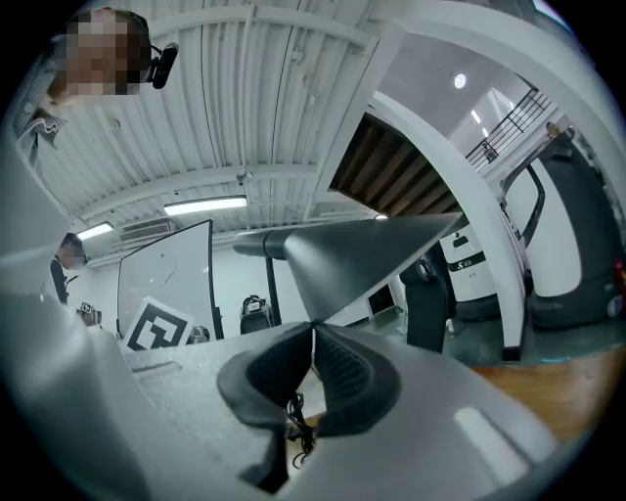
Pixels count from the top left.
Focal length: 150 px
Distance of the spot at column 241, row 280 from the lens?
2762 mm
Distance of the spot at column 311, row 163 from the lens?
2063 mm
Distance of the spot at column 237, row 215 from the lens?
2703 mm
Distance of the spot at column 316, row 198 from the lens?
2449 mm
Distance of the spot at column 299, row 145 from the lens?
1716 mm
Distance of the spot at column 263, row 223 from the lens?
3184 mm
